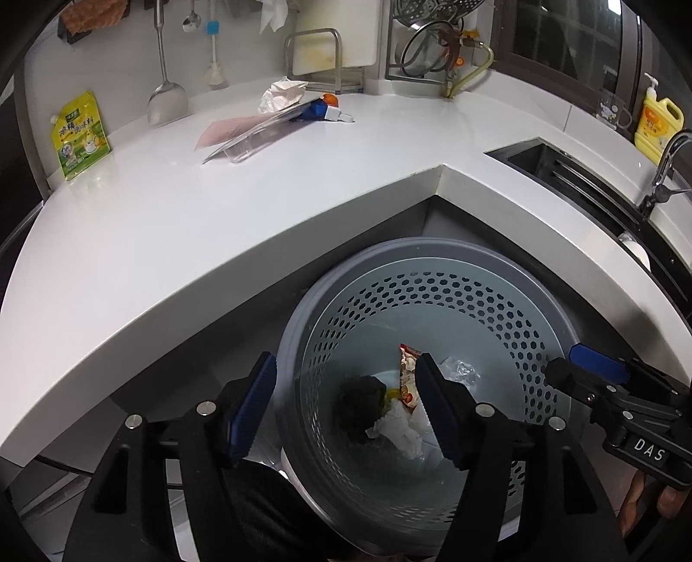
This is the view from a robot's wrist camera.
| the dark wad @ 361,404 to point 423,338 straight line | 12.2 cm. |
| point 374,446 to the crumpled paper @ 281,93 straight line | 47.7 cm. |
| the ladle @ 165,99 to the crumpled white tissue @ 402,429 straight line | 72.6 cm. |
